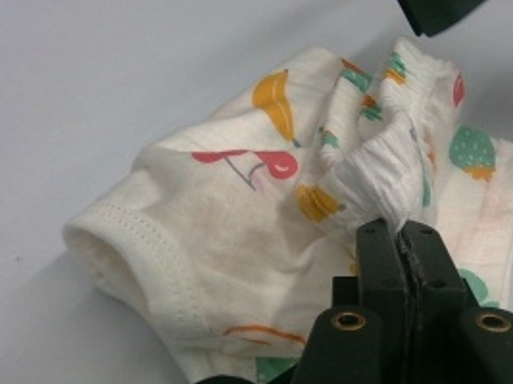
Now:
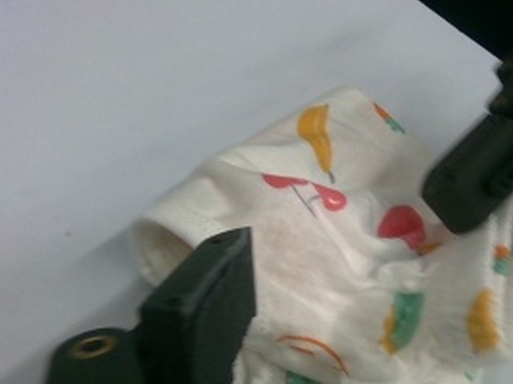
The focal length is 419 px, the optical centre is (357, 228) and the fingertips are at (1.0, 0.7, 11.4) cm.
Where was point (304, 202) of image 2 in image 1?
[240, 174]
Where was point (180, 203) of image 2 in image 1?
[106, 201]
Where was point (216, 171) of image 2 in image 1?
[148, 159]
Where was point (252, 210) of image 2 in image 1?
[179, 192]
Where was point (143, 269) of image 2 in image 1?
[97, 281]
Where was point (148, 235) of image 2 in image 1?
[86, 243]
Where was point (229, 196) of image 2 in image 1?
[160, 183]
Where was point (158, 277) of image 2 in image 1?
[112, 285]
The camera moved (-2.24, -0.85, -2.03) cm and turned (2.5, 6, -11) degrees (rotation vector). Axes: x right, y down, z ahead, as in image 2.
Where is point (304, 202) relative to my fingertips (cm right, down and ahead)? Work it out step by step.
Same point in image 1: (240, 174)
Lens distortion: small
Corrected for the turn = (240, 174) rotated by (-2.5, -6, 11) degrees = (203, 165)
Parallax in x = 203 − 304 = -101 px
Pixels from centre = 203 − 357 = -154 px
Depth = (focal length × move right − pixels from centre × move ahead) ÷ parallax = (419 × (-2.24) − (-154) × (-2.03)) ÷ (-101) = (-938.56 − 312.62) ÷ (-101) = -1251.18 ÷ (-101) = 12.4 cm
Right of the camera = (x − centre x) × depth ÷ focal length = (304 − 357) × 12.4 ÷ 419 = -1.6 cm
Down from the camera = (y − centre y) × depth ÷ focal length = (202 − 228) × 12.4 ÷ 419 = -0.8 cm
Offset = (right, down, depth) − fingertips = (-1.6, -0.8, 12.4) − (1.0, 0.7, 11.4) = (-2.6, -1.5, 1.0) cm
Is that point where the fingertips would close? maybe
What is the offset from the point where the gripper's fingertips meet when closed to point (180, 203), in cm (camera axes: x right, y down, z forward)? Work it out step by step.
Same point in image 1: (106, 201)
Lens distortion: small
Corrected for the turn = (106, 201) rotated by (-2.5, -6, 11) degrees = (53, 163)
Parallax in x = 53 − 180 = -127 px
Pixels from centre = 53 − 357 = -304 px
Depth = (focal length × move right − pixels from centre × move ahead) ÷ parallax = (419 × (-2.24) − (-304) × (-2.03)) ÷ (-127) = (-938.56 − 617.12) ÷ (-127) = -1555.68 ÷ (-127) = 12.2 cm
Right of the camera = (x − centre x) × depth ÷ focal length = (180 − 357) × 12.2 ÷ 419 = -5.2 cm
Down from the camera = (y − centre y) × depth ÷ focal length = (203 − 228) × 12.2 ÷ 419 = -0.7 cm
Offset = (right, down, depth) − fingertips = (-5.2, -0.7, 12.2) − (1.0, 0.7, 11.4) = (-6.2, -1.4, 0.8) cm
Is that point where the fingertips would close? no
